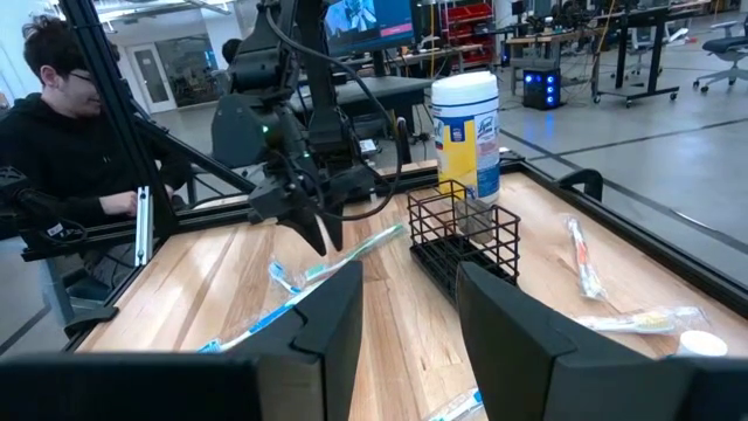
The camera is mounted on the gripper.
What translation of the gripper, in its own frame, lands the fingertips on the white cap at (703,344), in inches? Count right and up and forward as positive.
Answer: [11.1, -6.8, 7.0]
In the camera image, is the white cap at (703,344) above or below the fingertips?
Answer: below
